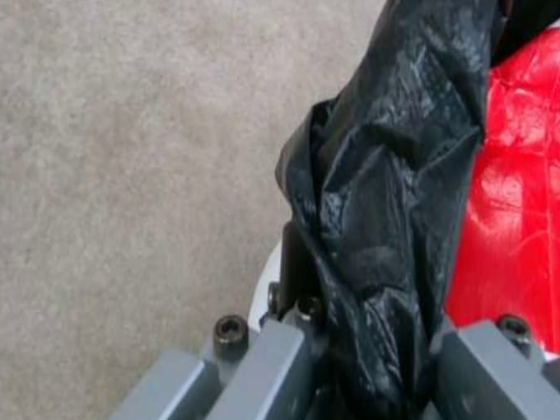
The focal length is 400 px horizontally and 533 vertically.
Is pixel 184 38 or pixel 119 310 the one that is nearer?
pixel 119 310

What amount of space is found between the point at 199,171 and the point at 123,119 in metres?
0.09

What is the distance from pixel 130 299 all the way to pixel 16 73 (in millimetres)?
217

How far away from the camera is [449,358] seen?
84mm

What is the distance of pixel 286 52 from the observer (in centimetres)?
56.6

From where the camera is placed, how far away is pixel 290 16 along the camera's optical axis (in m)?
0.59

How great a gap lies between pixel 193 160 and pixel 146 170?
0.05 metres

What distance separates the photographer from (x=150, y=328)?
1.337ft

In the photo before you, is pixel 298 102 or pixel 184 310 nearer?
pixel 184 310

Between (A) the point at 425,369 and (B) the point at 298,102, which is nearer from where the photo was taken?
(A) the point at 425,369

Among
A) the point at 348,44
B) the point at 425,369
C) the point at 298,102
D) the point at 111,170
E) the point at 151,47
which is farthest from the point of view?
the point at 348,44

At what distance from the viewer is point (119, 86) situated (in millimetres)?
470

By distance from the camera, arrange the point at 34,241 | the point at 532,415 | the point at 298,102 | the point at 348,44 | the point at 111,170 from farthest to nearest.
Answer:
1. the point at 348,44
2. the point at 298,102
3. the point at 111,170
4. the point at 34,241
5. the point at 532,415

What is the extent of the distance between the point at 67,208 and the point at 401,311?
405 millimetres

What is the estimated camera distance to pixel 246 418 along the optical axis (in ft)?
0.22

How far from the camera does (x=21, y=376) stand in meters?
0.36

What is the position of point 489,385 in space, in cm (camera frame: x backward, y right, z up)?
(-7.1, 3.9, -2.4)

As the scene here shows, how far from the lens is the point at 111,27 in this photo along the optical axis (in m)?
0.49

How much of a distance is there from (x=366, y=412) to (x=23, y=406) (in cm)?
37.3

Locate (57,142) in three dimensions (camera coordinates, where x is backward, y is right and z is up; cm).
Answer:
(-42.9, -23.0, 5.3)

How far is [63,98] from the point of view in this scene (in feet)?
1.46

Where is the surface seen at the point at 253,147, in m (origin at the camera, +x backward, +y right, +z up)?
(-0.503, -0.032, 0.058)
